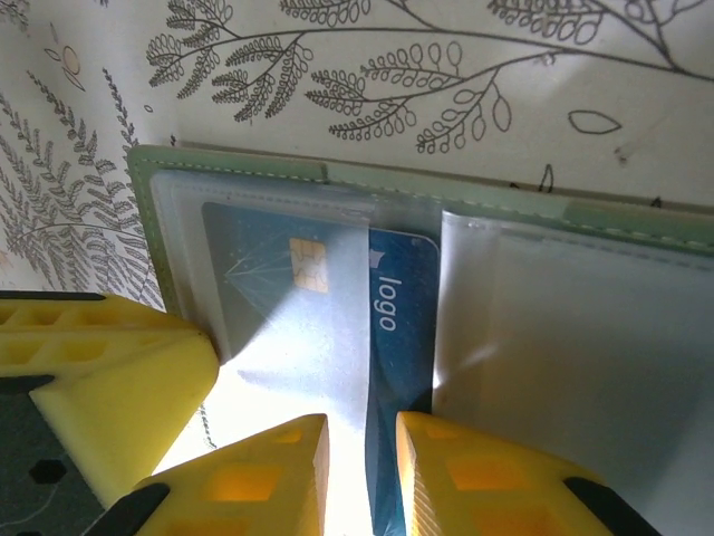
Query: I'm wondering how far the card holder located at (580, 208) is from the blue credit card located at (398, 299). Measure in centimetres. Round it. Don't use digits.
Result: Three centimetres
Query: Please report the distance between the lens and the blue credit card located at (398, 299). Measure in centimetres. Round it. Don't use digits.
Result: Eight centimetres
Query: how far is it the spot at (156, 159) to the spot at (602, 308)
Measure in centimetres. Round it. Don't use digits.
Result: Ten centimetres
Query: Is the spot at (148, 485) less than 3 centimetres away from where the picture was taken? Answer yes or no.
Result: No
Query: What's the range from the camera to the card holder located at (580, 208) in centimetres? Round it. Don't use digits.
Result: Six centimetres
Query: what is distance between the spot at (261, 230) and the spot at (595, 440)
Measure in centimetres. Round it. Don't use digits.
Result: Eight centimetres
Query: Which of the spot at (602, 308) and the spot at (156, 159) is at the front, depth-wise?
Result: The spot at (602, 308)
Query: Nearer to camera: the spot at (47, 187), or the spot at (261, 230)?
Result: The spot at (261, 230)
